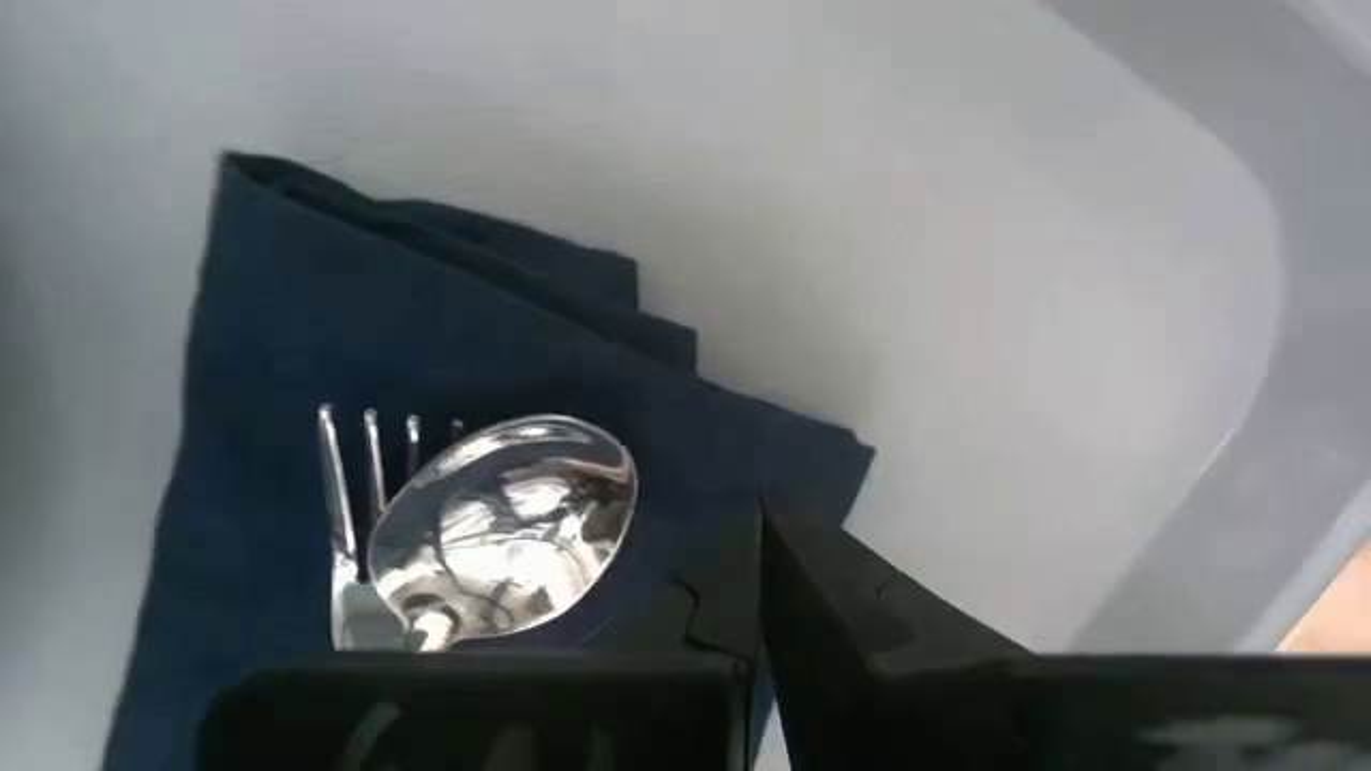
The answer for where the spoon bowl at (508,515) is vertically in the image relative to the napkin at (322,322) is down.
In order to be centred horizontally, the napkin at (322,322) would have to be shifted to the right.
